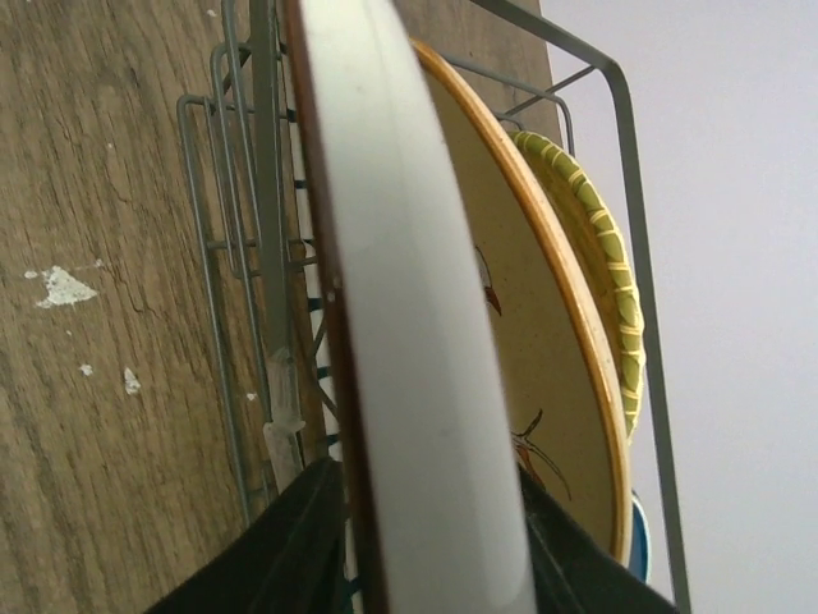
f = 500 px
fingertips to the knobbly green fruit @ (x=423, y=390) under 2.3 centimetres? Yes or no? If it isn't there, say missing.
missing
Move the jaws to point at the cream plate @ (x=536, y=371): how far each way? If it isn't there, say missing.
right 2.7 centimetres; up 1.2 centimetres
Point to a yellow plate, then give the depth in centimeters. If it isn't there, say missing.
(x=601, y=267), 17.5 centimetres
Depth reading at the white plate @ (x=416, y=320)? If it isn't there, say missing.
approx. 5.5 centimetres
